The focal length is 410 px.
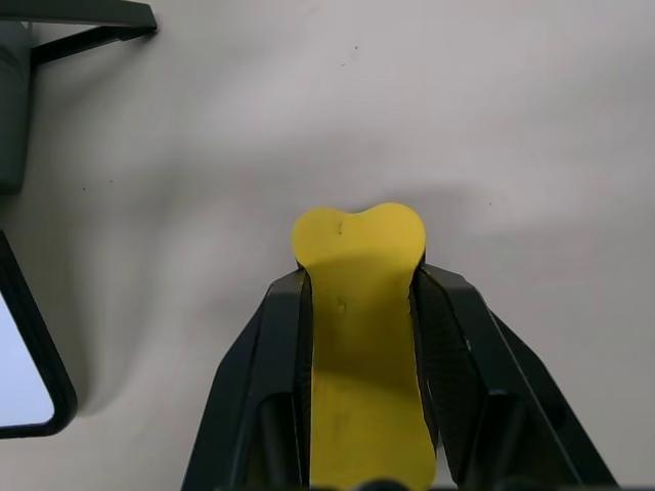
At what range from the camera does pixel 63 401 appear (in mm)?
107

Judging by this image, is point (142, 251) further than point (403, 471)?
Yes

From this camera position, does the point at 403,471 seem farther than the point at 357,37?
No

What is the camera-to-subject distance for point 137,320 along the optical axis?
0.124 m

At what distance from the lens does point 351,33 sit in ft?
0.437

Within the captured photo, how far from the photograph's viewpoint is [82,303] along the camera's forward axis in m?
0.129

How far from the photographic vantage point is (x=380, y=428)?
89 mm

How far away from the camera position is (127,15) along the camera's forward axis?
0.458 ft

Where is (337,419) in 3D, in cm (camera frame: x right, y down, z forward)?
(0.3, 4.0, 9.2)

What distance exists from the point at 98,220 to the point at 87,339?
0.128ft

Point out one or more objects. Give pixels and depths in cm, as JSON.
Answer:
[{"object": "eraser", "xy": [360, 337], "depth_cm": 9.4}]

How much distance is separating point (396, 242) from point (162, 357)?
0.077 m

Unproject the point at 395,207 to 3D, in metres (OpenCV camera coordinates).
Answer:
(0.018, -0.009, 0.100)

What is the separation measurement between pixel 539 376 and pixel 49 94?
187 millimetres

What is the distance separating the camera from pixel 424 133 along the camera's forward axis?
0.120m

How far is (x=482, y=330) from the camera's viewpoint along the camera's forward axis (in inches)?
2.70

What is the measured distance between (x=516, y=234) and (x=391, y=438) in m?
0.062
